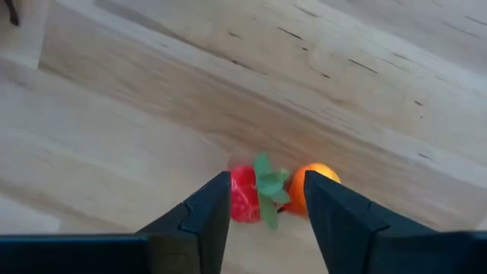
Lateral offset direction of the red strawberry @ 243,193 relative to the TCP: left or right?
It's left for the red strawberry @ 243,193.

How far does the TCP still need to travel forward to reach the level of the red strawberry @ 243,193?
Around 0.7 inches forward.

